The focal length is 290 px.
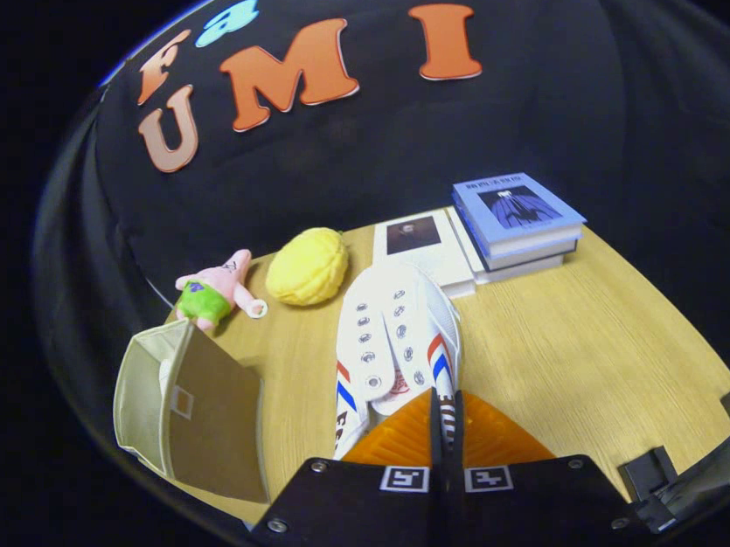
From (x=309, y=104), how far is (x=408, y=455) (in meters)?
0.837

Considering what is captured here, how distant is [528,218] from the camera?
38.6cm

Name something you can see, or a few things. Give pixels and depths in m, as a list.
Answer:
- plush toy (218,293): 0.588 m
- small wooden table (580,340): 0.282 m

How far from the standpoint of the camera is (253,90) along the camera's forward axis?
617 mm

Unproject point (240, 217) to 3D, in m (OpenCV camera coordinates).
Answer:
(-0.427, -0.206, 0.886)

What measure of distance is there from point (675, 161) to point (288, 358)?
43.12 inches

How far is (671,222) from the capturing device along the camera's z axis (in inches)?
18.65

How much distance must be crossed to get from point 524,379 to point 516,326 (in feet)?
0.319

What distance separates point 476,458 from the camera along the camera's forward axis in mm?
73

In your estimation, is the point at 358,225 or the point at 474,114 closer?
the point at 474,114

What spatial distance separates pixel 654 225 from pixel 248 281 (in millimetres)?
1278

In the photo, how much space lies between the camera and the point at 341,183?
78.9cm

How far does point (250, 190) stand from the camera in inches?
32.38

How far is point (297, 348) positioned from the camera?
0.480 m

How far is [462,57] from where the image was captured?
0.510 meters

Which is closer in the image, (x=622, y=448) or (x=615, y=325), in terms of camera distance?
(x=622, y=448)

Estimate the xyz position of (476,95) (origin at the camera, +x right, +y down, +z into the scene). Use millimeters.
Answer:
(248, -543, 577)

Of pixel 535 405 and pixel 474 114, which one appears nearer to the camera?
pixel 535 405
